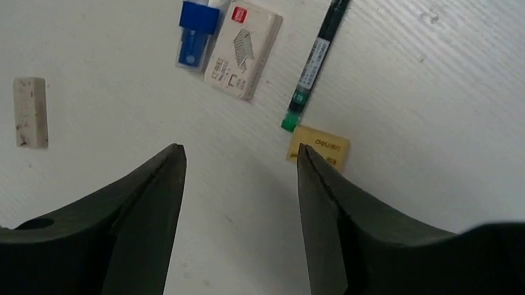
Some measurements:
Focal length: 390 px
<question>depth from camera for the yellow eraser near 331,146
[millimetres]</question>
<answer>About 227mm.</answer>
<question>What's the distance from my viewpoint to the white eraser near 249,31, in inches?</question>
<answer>About 9.1in.</answer>
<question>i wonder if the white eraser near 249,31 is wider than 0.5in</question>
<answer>Yes.</answer>
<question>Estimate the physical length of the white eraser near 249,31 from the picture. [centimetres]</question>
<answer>About 5.3cm.</answer>
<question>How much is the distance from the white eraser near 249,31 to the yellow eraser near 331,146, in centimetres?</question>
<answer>About 8.3cm.</answer>
